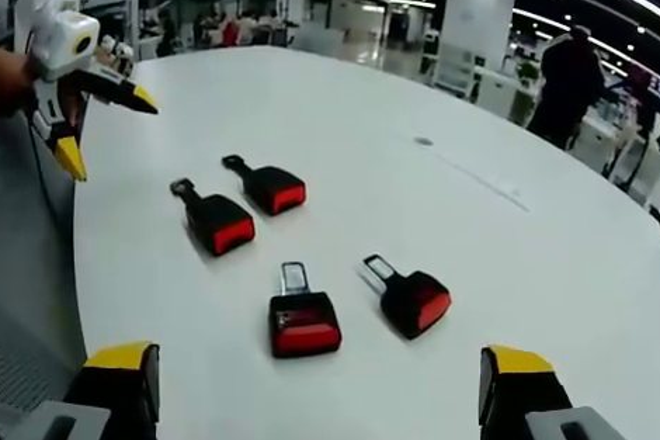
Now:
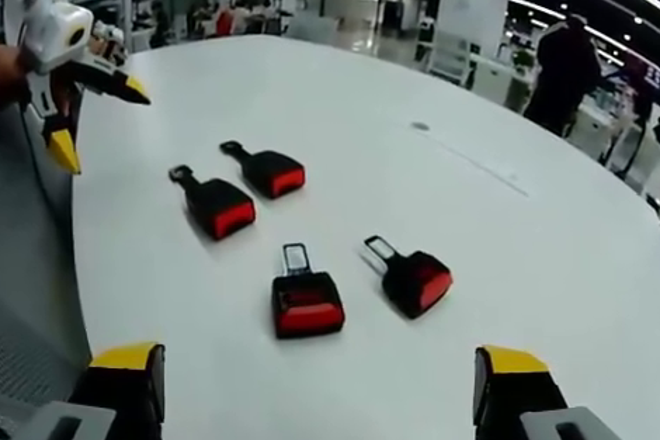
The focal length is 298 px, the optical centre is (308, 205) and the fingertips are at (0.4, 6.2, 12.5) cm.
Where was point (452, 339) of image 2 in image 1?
[451, 359]
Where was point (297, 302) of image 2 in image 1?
[294, 322]
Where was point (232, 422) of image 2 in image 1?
[228, 435]
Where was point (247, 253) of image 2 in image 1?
[246, 270]
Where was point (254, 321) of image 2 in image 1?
[252, 339]
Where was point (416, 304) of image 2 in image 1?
[414, 325]
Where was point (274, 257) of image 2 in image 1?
[273, 276]
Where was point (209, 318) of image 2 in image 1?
[207, 334]
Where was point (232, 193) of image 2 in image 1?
[232, 209]
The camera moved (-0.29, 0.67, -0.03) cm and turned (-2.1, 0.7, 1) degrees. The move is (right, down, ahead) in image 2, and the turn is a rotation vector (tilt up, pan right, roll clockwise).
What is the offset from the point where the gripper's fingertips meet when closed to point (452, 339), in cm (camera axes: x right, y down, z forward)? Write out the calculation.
Match in image 1: (451, 359)
Lens distortion: too large to triangulate
Depth ~ 21.0 cm
Right of the camera ~ 12.0 cm
Down from the camera ~ 11.1 cm
Offset = (right, down, depth) - fingertips = (12.0, 11.1, 21.0) - (0.4, 6.2, 12.5) = (11.6, 4.9, 8.5) cm
Between the fingers? no
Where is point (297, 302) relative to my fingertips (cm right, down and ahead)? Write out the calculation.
Match in image 1: (294, 322)
Lens distortion: small
Corrected for the turn = (294, 322) rotated by (2.1, -0.7, -1) degrees = (292, 310)
Parallax in y = 310 - 302 = 8 px, too small to triangulate
Depth ~ 20.7 cm
Right of the camera ~ -0.8 cm
Down from the camera ~ 7.0 cm
Offset = (right, down, depth) - fingertips = (-0.8, 7.0, 20.7) - (0.4, 6.2, 12.5) = (-1.2, 0.8, 8.2) cm
Between the fingers? no
